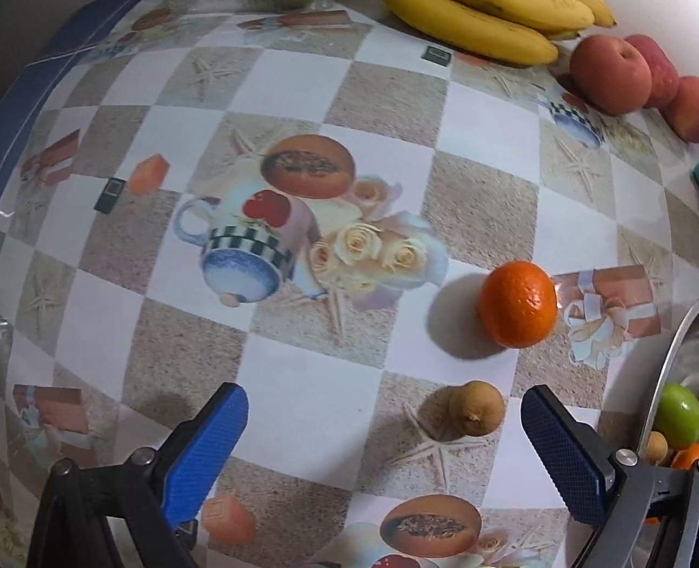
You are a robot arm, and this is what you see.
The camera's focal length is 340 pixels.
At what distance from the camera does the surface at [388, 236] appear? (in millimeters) 166
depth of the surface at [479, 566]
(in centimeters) 12.4
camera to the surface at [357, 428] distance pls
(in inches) 5.7
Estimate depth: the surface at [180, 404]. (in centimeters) 14.7
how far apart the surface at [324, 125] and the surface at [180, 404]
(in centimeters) 17.2
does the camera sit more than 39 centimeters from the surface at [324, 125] No
